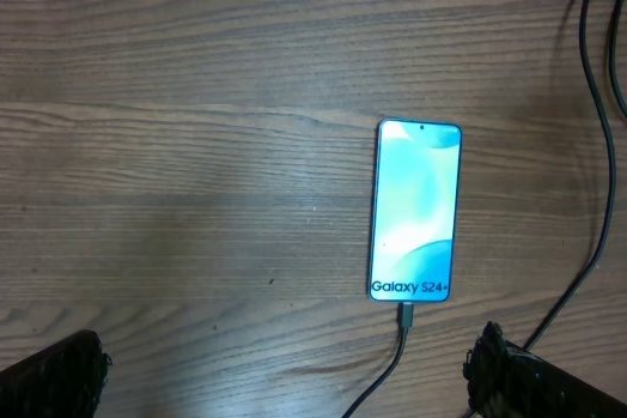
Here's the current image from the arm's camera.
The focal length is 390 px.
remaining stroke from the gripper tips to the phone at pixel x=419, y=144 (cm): 26
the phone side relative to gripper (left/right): right
